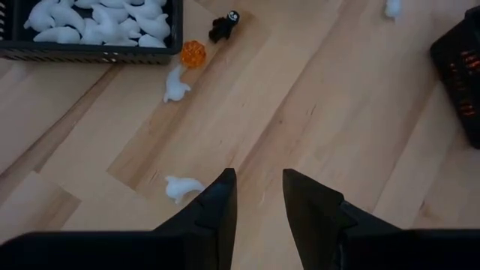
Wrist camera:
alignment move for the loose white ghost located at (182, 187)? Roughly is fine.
Left by 62 millimetres, then down by 57 millimetres.
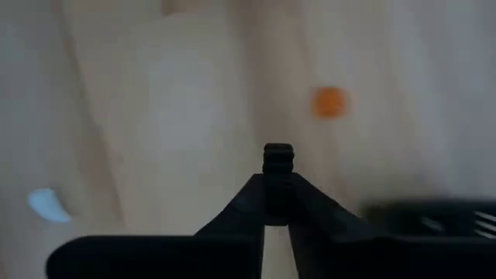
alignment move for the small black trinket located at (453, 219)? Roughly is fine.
Right by 143 millimetres, then down by 67 millimetres.
